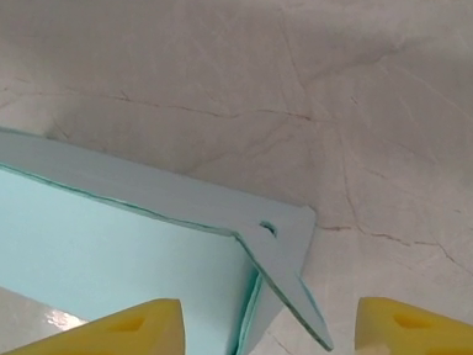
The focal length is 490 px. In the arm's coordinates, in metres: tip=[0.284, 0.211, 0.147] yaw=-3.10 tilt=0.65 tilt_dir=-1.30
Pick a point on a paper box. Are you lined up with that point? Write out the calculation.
Paper box: pixel (95, 234)
Spot straight below the gripper: (317, 264)
Error right in the picture ≈ -0.053 m
Error up in the picture ≈ 0.016 m
Picture right, in the arm's axes = (cos(yaw), sin(yaw)) = (cos(-3.10), sin(-3.10)) = (-0.999, -0.042)
Picture up, in the arm's axes = (-sin(yaw), cos(yaw)) = (0.042, -0.999)
Move = error right × picture right + error up × picture up = -0.053 × (-0.999, -0.042) + 0.016 × (0.042, -0.999) = (0.054, -0.014) m
Target = tip + move = (0.284, 0.211) + (0.054, -0.014) = (0.338, 0.197) m
Distance to move = √(0.054² + (-0.014)²) = 0.056 m
Lined up (within 0.02 m)? 0.056 ≥ 0.02, so no
